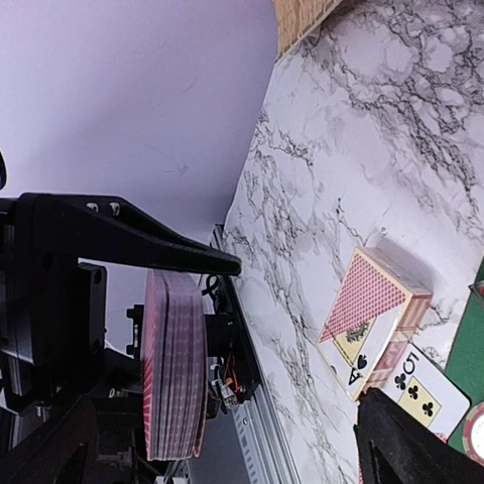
fingers to the card box located at [379, 307] forward along the approach axis: 10.1 centimetres.
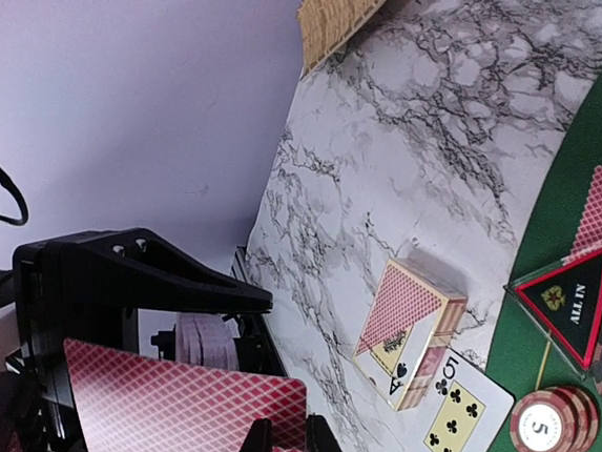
fingers to the dealt card located at [465, 407] forward along the approach axis: 6.9 centimetres.
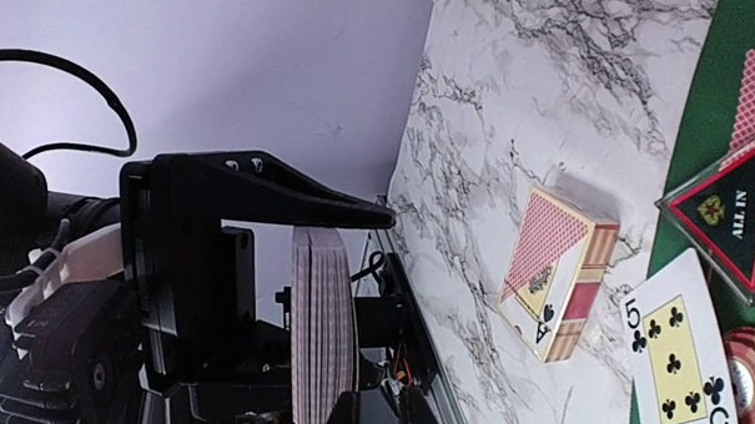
fingers to the dealt card located at [674, 339] forward along the approach axis: 4.4 centimetres.
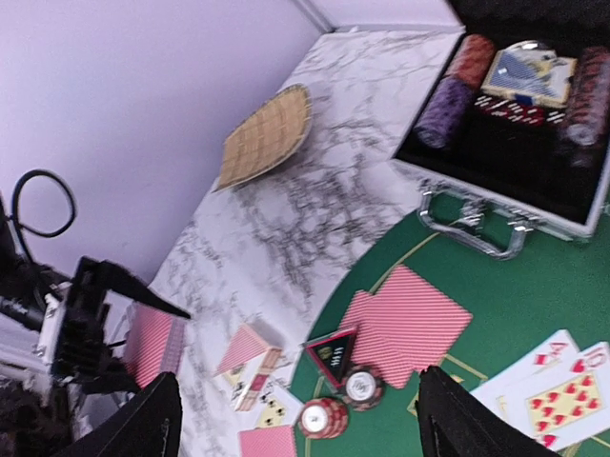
fingers to the red-backed card located at [417, 321] forward along the approach axis: 13.9 centimetres.
